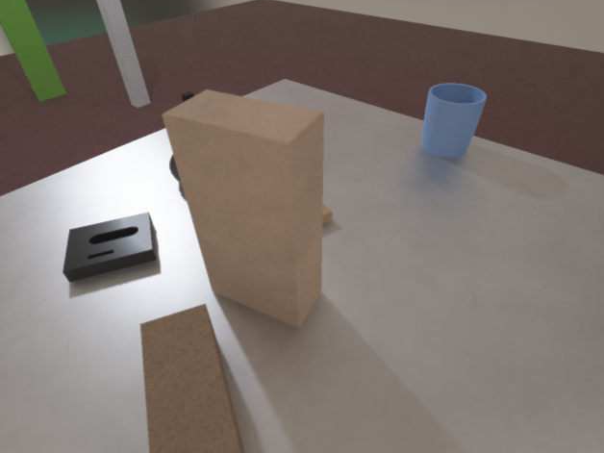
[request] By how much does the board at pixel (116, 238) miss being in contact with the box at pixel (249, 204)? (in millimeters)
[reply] 77 millimetres
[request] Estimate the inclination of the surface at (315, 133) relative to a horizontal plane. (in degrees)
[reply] 90 degrees
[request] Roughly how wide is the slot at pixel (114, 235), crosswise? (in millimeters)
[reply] 16 millimetres
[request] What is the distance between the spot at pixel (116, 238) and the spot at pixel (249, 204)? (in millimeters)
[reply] 227 millimetres
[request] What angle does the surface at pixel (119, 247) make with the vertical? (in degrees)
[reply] 90 degrees
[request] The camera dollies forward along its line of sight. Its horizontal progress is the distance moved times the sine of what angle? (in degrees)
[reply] 49 degrees
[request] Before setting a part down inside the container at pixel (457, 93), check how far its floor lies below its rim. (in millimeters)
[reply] 75 millimetres
